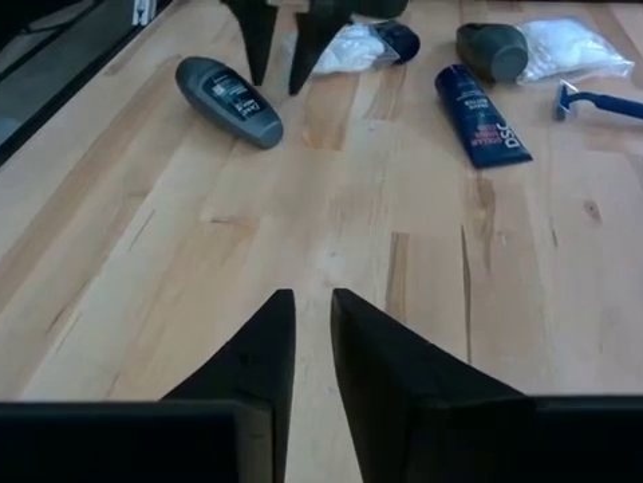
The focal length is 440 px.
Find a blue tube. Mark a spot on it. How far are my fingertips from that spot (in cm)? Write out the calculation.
Where the fingertips would meet: pixel (321, 312), depth ≈ 10.9 cm
Blue tube: pixel (493, 146), depth ≈ 32.4 cm
Forward = object depth − fingertip depth = 32.4 − 10.9 = 21.5 cm
Right of the fingertips ≈ 15.0 cm
Down from the fingertips ≈ -8.7 cm
Total distance = √(forward² + right² + down²) = √(21.5² + 15.0² + (-8.7)²) = 27.6 cm
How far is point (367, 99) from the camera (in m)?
0.394
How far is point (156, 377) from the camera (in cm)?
22.5
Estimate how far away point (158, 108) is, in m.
0.405
